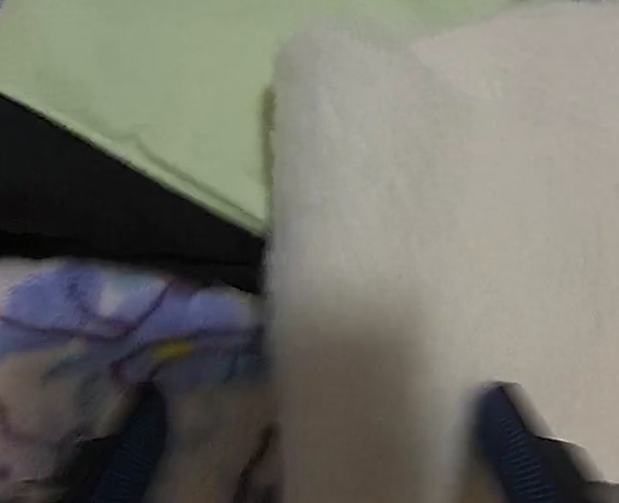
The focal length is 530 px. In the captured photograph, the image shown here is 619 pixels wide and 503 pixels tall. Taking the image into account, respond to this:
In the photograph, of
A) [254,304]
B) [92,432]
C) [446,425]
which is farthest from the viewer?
[254,304]

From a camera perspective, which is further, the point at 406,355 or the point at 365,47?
the point at 365,47

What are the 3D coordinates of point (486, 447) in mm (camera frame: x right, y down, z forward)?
(38, 42, 103)

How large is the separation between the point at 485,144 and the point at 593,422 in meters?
0.080

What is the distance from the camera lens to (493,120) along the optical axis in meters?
0.141

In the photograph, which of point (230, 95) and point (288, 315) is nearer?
point (288, 315)

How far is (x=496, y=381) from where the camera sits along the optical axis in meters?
0.113

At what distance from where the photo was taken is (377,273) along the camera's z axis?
0.380 feet

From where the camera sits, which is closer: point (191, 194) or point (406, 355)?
point (406, 355)

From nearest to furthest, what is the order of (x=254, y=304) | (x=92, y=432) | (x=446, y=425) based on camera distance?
(x=446, y=425) < (x=92, y=432) < (x=254, y=304)

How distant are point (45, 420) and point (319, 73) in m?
0.120

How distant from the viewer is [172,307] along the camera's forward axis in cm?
15.1

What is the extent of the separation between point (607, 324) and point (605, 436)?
31mm

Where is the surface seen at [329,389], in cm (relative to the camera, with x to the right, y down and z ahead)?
(0.4, 2.9, 10.8)

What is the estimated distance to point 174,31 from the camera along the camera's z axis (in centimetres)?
15.0

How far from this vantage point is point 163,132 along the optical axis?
137mm

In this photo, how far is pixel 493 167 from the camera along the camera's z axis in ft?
0.441

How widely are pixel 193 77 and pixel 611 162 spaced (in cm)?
13.1

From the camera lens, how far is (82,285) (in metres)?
0.151

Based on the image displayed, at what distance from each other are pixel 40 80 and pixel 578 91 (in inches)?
6.68

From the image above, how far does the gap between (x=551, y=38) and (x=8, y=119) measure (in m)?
0.180

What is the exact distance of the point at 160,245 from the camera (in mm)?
139

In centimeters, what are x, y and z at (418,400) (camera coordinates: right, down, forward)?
(2.4, 3.2, 10.9)
